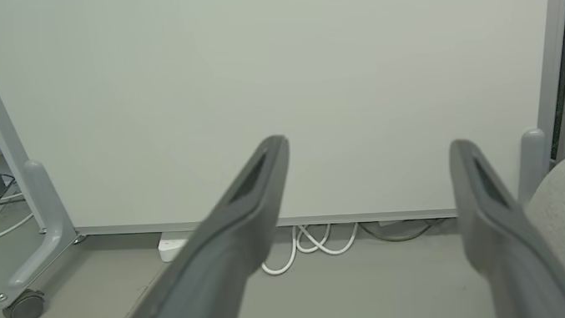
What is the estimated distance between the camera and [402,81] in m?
0.639

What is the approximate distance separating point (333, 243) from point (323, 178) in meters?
0.169

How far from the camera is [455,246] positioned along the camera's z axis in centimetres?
76.6

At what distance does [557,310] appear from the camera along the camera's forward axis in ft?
0.184

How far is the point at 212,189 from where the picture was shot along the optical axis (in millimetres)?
831

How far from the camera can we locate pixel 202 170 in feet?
2.682

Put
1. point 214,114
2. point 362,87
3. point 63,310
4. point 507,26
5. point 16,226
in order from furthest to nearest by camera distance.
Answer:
point 16,226 > point 63,310 > point 214,114 > point 362,87 > point 507,26

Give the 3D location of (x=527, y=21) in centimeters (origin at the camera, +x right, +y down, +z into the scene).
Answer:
(36.6, -20.9, 54.4)

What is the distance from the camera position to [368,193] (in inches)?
29.95

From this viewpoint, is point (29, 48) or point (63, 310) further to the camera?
point (63, 310)

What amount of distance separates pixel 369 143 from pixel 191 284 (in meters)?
0.659

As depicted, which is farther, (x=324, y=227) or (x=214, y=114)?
(x=324, y=227)

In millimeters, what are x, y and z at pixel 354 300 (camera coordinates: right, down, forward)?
(125, 247, 722)

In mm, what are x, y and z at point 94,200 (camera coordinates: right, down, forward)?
(-366, 81, 911)

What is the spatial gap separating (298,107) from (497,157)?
0.362 meters

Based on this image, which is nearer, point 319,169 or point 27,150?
point 319,169

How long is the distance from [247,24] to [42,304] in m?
0.651

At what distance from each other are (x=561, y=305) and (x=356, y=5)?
0.602 metres

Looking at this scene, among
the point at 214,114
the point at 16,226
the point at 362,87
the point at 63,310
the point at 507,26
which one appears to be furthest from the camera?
the point at 16,226

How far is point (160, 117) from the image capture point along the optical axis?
77.7 cm

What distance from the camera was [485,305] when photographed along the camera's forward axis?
0.636 m

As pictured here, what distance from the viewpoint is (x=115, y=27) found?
70.9 cm

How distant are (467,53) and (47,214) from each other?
869 millimetres
